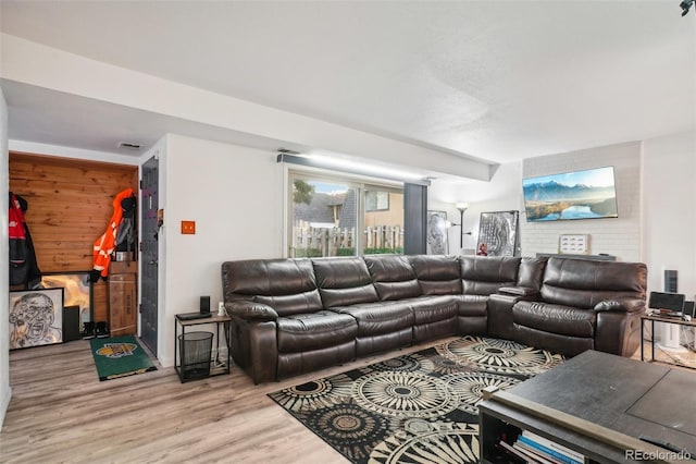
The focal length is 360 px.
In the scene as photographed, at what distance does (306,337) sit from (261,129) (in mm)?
2009

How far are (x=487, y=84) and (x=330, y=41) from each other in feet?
4.63

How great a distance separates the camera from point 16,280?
13.2 feet

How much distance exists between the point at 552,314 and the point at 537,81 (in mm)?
2501

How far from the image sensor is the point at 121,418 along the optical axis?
2.50 metres

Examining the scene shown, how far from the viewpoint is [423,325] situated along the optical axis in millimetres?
4172

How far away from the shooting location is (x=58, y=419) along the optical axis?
2.47m

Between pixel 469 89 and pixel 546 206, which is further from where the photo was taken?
pixel 546 206

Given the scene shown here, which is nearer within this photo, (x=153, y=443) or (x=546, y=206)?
(x=153, y=443)

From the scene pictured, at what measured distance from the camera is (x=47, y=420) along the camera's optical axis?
245 centimetres

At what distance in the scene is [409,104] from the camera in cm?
338

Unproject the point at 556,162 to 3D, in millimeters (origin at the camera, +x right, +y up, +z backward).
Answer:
(3114, 1033, -5375)

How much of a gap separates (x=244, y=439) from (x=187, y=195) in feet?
7.70

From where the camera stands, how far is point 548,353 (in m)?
3.92

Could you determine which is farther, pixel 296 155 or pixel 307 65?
pixel 296 155

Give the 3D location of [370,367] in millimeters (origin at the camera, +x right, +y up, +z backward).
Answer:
(215, -1303, -3459)

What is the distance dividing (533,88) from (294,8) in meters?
2.16

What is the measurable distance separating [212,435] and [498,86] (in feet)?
11.0

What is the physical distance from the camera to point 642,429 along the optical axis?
1.58 meters

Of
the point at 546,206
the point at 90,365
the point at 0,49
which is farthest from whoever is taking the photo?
the point at 546,206

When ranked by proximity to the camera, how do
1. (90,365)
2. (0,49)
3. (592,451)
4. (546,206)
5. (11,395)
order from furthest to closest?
1. (546,206)
2. (90,365)
3. (11,395)
4. (0,49)
5. (592,451)

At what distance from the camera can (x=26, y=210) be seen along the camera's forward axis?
425 centimetres

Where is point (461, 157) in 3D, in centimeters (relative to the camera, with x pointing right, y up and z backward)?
(183, 120, -579)
